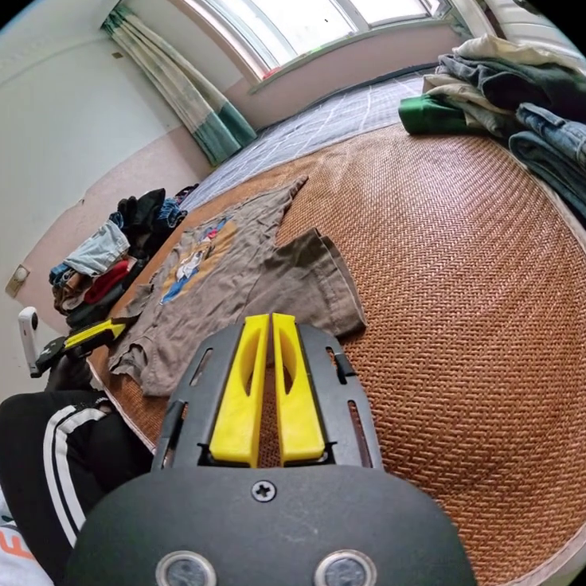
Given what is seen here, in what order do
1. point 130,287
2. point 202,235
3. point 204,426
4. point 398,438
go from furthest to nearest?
1. point 130,287
2. point 202,235
3. point 398,438
4. point 204,426

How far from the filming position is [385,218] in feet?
0.859

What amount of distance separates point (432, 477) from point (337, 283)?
0.600 ft

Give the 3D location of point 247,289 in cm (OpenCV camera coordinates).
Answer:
(-6.1, -0.6, 29.3)

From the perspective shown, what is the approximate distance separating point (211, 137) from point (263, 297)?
259.4 centimetres

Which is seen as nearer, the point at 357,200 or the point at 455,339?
the point at 455,339

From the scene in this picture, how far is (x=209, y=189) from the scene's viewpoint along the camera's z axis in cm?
123.3

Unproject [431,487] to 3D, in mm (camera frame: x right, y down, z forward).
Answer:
(86, 110, 84)

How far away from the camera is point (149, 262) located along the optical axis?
0.847m

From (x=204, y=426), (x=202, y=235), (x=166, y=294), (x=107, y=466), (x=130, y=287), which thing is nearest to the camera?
(x=204, y=426)

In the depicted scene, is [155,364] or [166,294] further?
[166,294]

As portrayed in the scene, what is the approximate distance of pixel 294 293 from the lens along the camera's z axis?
0.805 feet

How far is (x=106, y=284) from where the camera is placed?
71.4cm

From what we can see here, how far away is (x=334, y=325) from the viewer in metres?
0.195

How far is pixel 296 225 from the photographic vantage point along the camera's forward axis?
366 millimetres

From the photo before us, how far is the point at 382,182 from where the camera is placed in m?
0.323

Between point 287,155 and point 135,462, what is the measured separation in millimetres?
1011

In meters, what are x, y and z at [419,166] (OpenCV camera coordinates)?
(0.202, -0.207, 0.301)

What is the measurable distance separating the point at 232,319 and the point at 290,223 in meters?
0.206

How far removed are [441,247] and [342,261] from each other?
103 millimetres

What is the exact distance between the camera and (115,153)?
1.470 metres

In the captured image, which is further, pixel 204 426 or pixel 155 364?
pixel 155 364

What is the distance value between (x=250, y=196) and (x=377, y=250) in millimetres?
511
